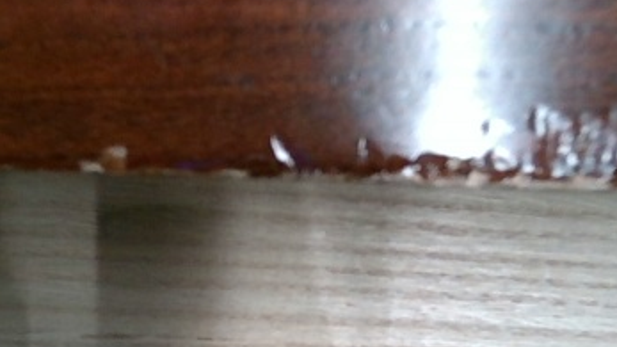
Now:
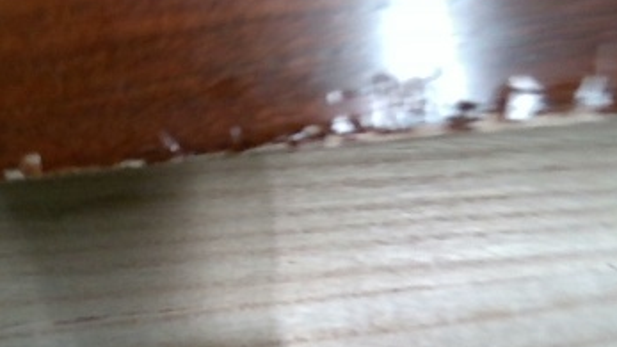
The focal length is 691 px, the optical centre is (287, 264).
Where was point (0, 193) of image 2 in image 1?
[50, 184]
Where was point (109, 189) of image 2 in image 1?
[163, 197]
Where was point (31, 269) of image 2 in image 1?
[64, 273]
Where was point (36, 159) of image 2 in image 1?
[121, 152]
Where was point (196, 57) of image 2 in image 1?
[330, 58]
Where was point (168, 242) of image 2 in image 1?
[218, 264]
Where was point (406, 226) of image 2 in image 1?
[479, 282]
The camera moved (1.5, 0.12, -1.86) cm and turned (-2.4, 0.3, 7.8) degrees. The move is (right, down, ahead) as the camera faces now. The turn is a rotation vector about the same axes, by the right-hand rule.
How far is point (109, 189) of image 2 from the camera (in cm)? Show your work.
Match in image 1: (163, 197)
Lens distortion: small
With the camera's turn undone = (163, 197) rotated by (2.4, -0.3, -7.8) degrees = (149, 185)
Parallax in x = 149 - 109 = 40 px
Pixels from centre = 149 - 287 = -138 px
Depth = (focal length · move right - pixels from centre · move ahead) / parallax = (691 · 1.5 - (-138) · (-1.86)) / 40 = (1036.5 - 256.68) / 40 = 779.82 / 40 = 19.5 cm
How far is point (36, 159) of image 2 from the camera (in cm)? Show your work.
Match in image 1: (121, 152)
Lens distortion: small
With the camera's turn undone = (121, 152) rotated by (2.4, -0.3, -7.8) degrees = (100, 146)
Parallax in x = 100 - 36 = 64 px
Pixels from centre = 100 - 287 = -187 px
Depth = (focal length · move right - pixels from centre · move ahead) / parallax = (691 · 1.5 - (-187) · (-1.86)) / 64 = (1036.5 - 347.82) / 64 = 688.68 / 64 = 10.8 cm
